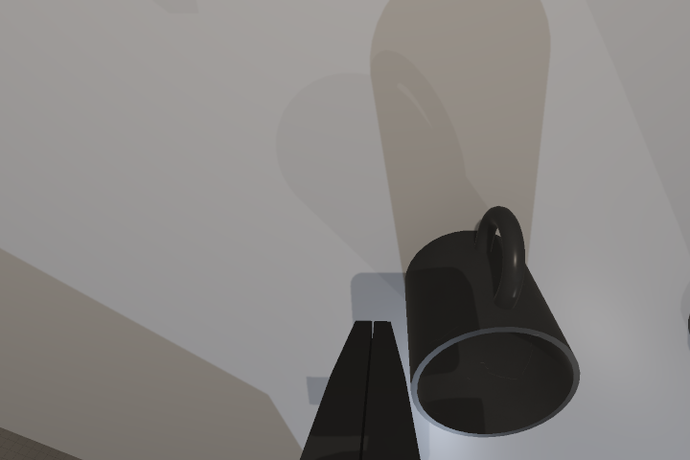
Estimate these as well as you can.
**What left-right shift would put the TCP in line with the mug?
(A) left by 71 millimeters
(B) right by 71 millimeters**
(B) right by 71 millimeters

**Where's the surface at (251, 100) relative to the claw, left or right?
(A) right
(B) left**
(B) left

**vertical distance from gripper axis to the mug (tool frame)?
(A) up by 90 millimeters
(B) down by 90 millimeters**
(B) down by 90 millimeters

